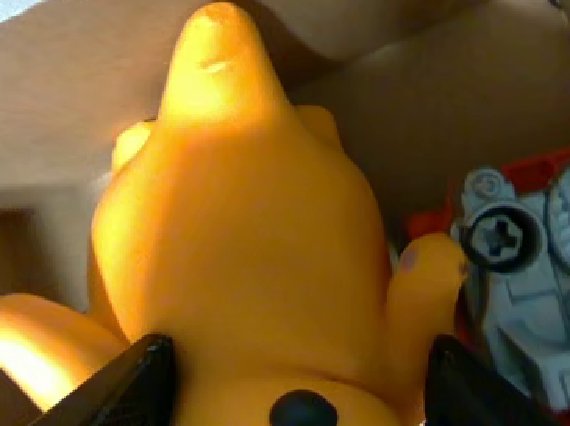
What's the planar correction from the current tool axis to the orange plastic toy near (241, 269) in mm?
8 millimeters left; 20 millimeters up
